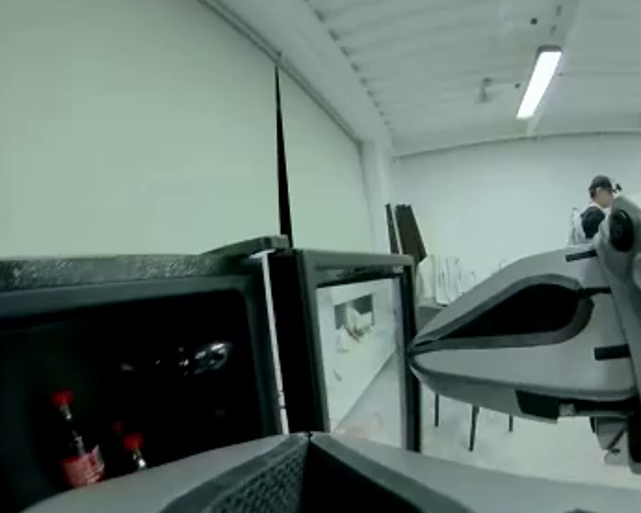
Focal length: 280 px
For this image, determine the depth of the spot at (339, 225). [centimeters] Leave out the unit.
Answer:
239.3
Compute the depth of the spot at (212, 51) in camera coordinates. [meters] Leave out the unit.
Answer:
1.248
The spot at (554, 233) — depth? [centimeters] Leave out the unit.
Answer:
311.1
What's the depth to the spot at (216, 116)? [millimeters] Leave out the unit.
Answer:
1249
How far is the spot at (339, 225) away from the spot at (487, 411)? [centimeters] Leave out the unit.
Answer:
181.9
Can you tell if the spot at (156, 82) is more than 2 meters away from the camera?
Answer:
no
